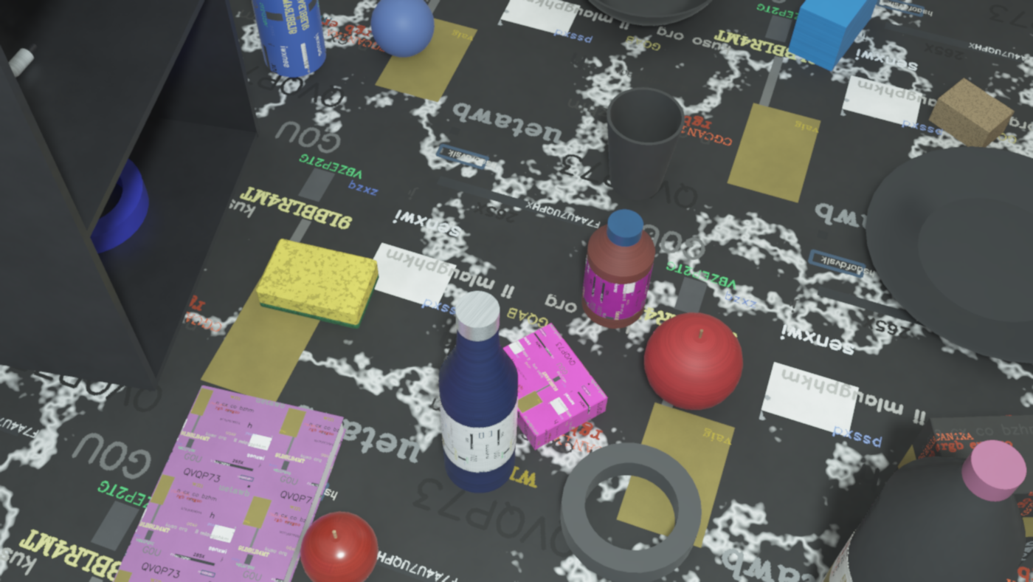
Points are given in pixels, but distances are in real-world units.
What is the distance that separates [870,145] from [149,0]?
713mm

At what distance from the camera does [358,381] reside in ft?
3.367

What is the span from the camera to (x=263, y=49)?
3.995 feet

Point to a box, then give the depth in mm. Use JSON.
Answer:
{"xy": [971, 114], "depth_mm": 1177}

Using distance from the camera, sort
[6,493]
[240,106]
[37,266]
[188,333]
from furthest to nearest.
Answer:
[240,106] > [188,333] > [6,493] > [37,266]

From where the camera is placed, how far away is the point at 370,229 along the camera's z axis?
3.680 feet

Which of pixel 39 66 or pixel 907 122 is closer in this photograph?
pixel 39 66

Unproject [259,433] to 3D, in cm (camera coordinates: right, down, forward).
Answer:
(-21.4, 11.9, 97.0)

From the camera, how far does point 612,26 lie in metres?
1.287

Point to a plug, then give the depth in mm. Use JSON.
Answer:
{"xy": [22, 59], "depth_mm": 922}

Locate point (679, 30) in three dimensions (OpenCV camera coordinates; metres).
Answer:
(0.181, -0.287, 1.286)

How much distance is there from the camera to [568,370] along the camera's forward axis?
3.304 feet

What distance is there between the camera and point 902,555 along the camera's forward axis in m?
0.696

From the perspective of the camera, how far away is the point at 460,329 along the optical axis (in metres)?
0.798

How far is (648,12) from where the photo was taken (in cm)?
129.6

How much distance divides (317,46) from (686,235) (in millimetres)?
432

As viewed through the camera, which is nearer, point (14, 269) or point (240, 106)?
point (14, 269)

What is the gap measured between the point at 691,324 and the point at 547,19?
1.540 ft

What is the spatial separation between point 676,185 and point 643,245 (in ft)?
0.613
